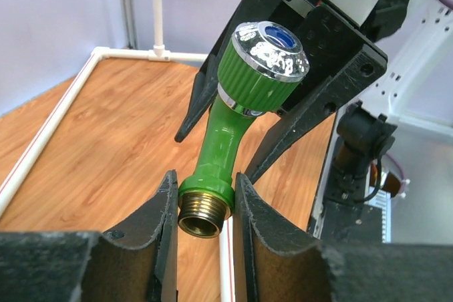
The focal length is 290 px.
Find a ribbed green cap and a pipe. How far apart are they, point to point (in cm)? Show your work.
Ribbed green cap: pixel (258, 91), depth ≈ 12.7 cm
Pipe: pixel (224, 283), depth ≈ 39.2 cm
Difference across the image ≈ 21.3 cm
Depth difference = 39.2 - 12.7 = 26.5 cm
Straight-line distance = √(difference across the image² + depth difference²) = √(21.3² + 26.5²) = 34.0 cm
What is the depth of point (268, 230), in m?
0.081
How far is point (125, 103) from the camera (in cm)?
73.1
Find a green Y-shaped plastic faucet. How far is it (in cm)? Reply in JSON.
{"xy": [264, 64], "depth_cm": 12.0}
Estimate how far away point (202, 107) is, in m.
0.194
